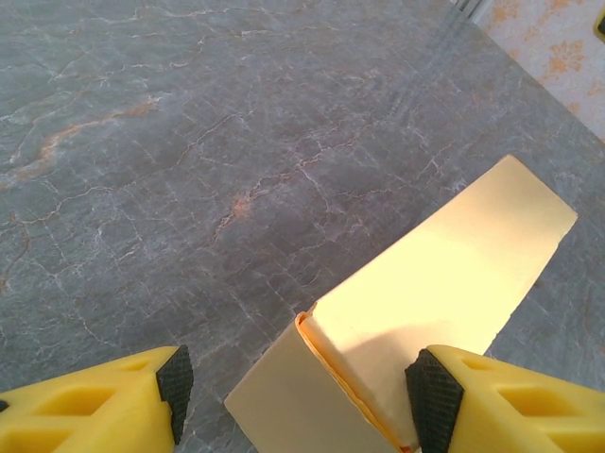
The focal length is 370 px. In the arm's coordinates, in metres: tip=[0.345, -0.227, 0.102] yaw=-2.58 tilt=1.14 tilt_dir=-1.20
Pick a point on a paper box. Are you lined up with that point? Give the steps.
Paper box: pixel (444, 274)
Where the gripper would land if it went straight down: (287, 376)
Gap right in the image: about 0.046 m
Gap up in the image: about 0.031 m
Image right, in the arm's axes = (cos(yaw), sin(yaw)) = (cos(-2.58), sin(-2.58)) = (-0.846, -0.533)
Image up, in the arm's axes = (-sin(yaw), cos(yaw)) = (0.533, -0.846)
Move = gap right * image right + gap up * image up = 0.046 * (-0.846, -0.533) + 0.031 * (0.533, -0.846) = (-0.022, -0.051) m
Target = tip + move = (0.345, -0.227) + (-0.022, -0.051) = (0.323, -0.278) m
Length of the move = sqrt((-0.022)^2 + (-0.051)^2) = 0.056 m
Lined up (within 0.02 m)? 0.056 >= 0.02, so no
